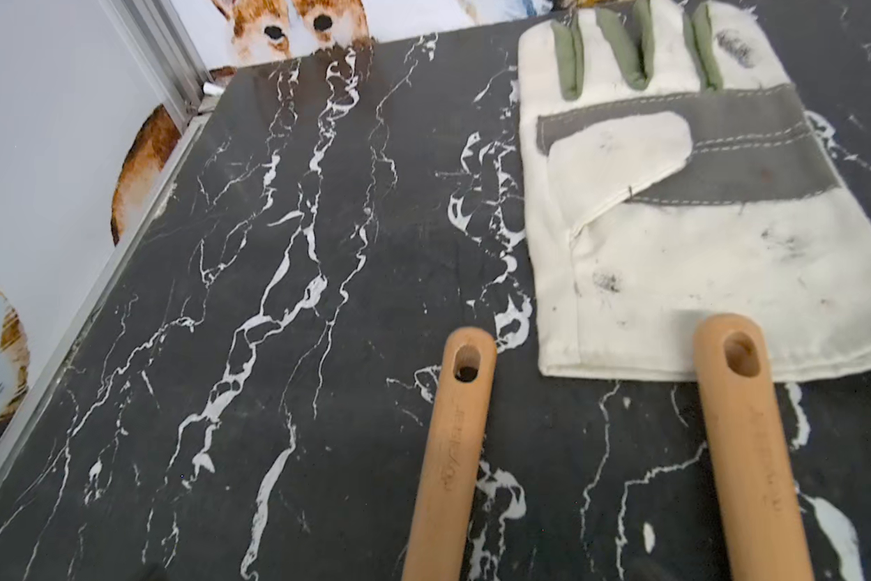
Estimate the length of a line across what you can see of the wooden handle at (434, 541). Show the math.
Physical span ≈ 1.8 cm
Opposite edges: (409, 537), (464, 546)
Span in the image = √((464 - 409)² + (546 - 537)²) = 56 px
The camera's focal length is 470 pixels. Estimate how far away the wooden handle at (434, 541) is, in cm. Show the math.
Distance from the camera = focal length × physical span / span in the image = 470 × 1.8 / 56 = 15.1 cm
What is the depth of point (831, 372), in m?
0.160
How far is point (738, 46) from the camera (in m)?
0.255
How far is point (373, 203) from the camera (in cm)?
27.0
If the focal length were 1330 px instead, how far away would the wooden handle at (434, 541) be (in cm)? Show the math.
Distance from the camera = focal length × physical span / span in the image = 1330 × 1.8 / 56 = 42.8 cm
